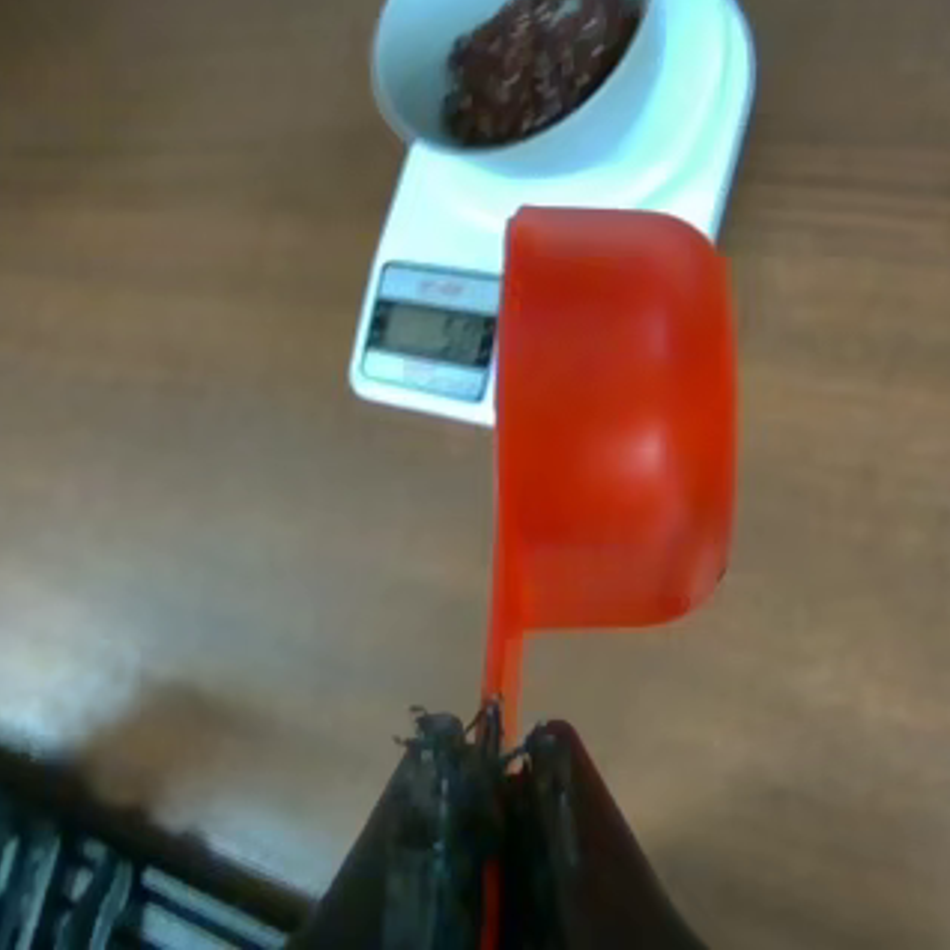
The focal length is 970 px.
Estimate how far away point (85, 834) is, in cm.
45.1
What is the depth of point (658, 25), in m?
0.363
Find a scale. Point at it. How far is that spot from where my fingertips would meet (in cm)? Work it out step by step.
Where the fingertips would meet: at (512, 766), depth ≈ 9.5 cm
Scale: at (664, 171), depth ≈ 38.6 cm
Forward = object depth − fingertip depth = 38.6 − 9.5 = 29.1 cm
Right of the fingertips ≈ 6.0 cm
Down from the fingertips ≈ -13.0 cm
Straight-line distance = √(forward² + right² + down²) = √(29.1² + 6.0² + (-13.0)²) = 32.4 cm
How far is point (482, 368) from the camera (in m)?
0.418
